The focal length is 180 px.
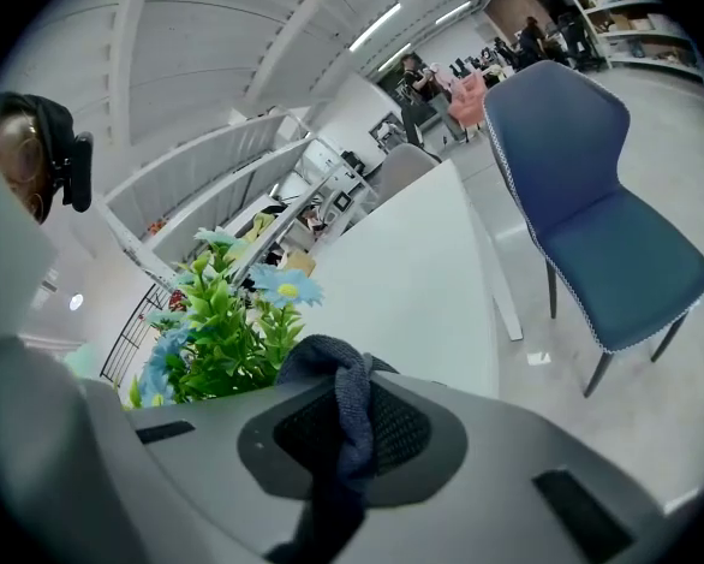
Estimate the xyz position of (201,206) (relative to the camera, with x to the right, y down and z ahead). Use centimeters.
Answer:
(-85.3, -42.7, 81.4)

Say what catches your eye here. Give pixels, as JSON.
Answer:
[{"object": "dark blue-grey knitted cloth", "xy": [327, 358]}]

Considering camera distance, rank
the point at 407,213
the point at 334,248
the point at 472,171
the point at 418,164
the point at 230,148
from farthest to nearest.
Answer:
the point at 472,171 → the point at 230,148 → the point at 418,164 → the point at 334,248 → the point at 407,213

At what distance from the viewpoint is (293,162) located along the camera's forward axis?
6.113ft

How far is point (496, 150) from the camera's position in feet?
0.960

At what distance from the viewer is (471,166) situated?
5.537 ft

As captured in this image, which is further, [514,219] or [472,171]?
[472,171]

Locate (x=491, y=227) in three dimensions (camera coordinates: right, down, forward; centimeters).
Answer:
(100.5, -39.2, 108.1)

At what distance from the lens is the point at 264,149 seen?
1860 millimetres

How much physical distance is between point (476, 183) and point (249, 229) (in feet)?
6.763

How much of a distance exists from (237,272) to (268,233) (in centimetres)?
30.9

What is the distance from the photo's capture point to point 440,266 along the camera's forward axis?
0.573 ft

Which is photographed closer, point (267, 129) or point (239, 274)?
point (239, 274)

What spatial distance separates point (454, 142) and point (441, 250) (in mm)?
3824

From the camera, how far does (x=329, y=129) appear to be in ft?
14.623

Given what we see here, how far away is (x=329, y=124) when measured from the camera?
4340 millimetres

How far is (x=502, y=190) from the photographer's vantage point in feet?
3.777

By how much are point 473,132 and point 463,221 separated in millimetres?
3687
